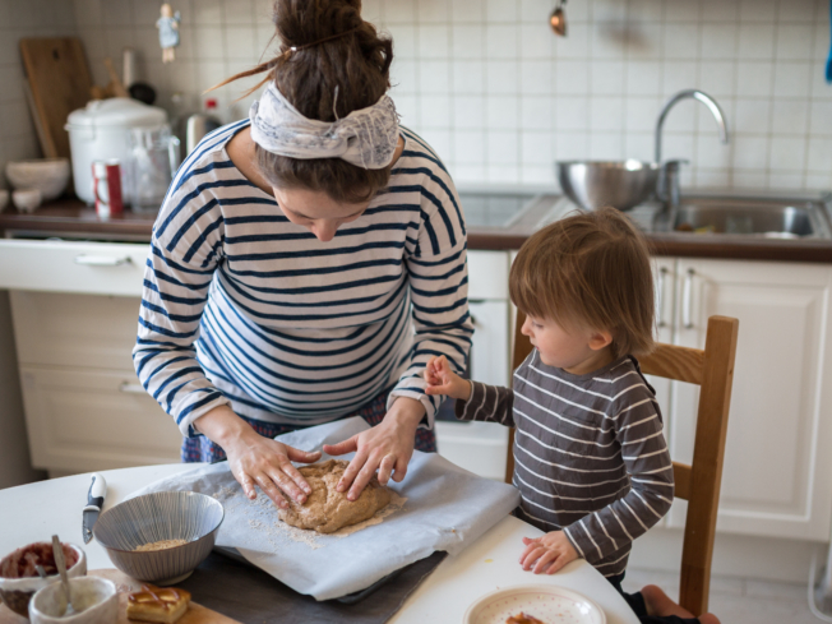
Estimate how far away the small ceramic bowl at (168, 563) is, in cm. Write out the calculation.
Endpoints: (93, 528), (219, 528)
Actual size: about 13.6 cm
Apparent size = 219 - 93 = 126 px
Focal length: about 870 px
Distance = focal length * actual size / apparent size = 870 * 13.6 / 126 = 93.9 cm
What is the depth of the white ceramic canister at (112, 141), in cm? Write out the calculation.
Endpoints: (124, 97), (124, 201)
Actual size: about 29.2 cm
Apparent size = 201 - 97 = 104 px
Distance = focal length * actual size / apparent size = 870 * 29.2 / 104 = 244.3 cm
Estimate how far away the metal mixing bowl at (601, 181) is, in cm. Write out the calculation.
Endpoints: (558, 181), (657, 179)
Actual size: about 26.2 cm
Apparent size = sqrt((657 - 558)^2 + (181 - 179)^2) = 99 px
Distance = focal length * actual size / apparent size = 870 * 26.2 / 99 = 230.2 cm
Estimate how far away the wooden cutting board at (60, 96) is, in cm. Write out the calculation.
Endpoints: (49, 37), (67, 157)
Actual size: about 35.8 cm
Apparent size = sqrt((67 - 49)^2 + (157 - 37)^2) = 121 px
Distance = focal length * actual size / apparent size = 870 * 35.8 / 121 = 257.4 cm
